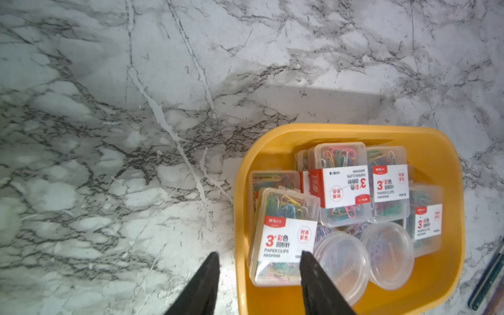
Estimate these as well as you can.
Q1. To reach the yellow tray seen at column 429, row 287, how far do I go left or right, up or down, forward or back? Give it in mm. No need to be exact.
A1. Move the gripper 177 mm right, 103 mm down and 44 mm forward.

